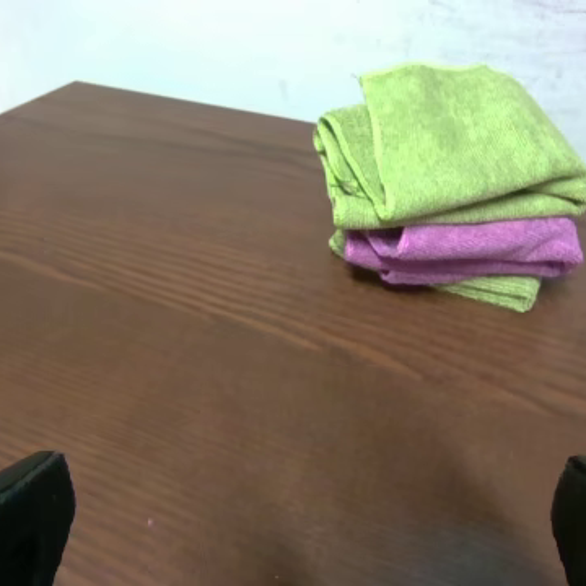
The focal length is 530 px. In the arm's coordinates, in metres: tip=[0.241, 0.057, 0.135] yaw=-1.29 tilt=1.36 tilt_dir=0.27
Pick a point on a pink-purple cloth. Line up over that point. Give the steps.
Pink-purple cloth: at (437, 253)
Spot straight below the gripper: below the image
Offset right in the image ≈ 0.084 m
Offset up in the image ≈ 0.216 m
Image right, in the arm's axes = (cos(yaw), sin(yaw)) = (cos(-1.29), sin(-1.29)) = (0.277, -0.961)
Image up, in the arm's axes = (-sin(yaw), cos(yaw)) = (0.961, 0.277)
Move = offset right · image right + offset up · image up = 0.084 · (0.277, -0.961) + 0.216 · (0.961, 0.277) = (0.231, -0.021) m
Target = tip + move = (0.241, 0.057) + (0.231, -0.021) = (0.472, 0.036) m
Distance to move = √(0.231² + (-0.021)²) = 0.232 m
Lined up before the move (within 0.02 m)? 0.232 ≥ 0.02, so no
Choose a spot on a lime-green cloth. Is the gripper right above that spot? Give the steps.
Lime-green cloth: at (508, 292)
Spot straight below the gripper: below the image
Offset right in the image ≈ 0.145 m
Offset up in the image ≈ 0.231 m
Image right, in the arm's axes = (cos(yaw), sin(yaw)) = (cos(-1.29), sin(-1.29)) = (0.277, -0.961)
Image up, in the arm's axes = (-sin(yaw), cos(yaw)) = (0.961, 0.277)
Move = offset right · image right + offset up · image up = 0.145 · (0.277, -0.961) + 0.231 · (0.961, 0.277) = (0.262, -0.075) m
Target = tip + move = (0.241, 0.057) + (0.262, -0.075) = (0.503, -0.018) m
Distance to move = √(0.262² + (-0.075)²) = 0.273 m
Lined up (within 0.02 m)? 0.273 ≥ 0.02, so no
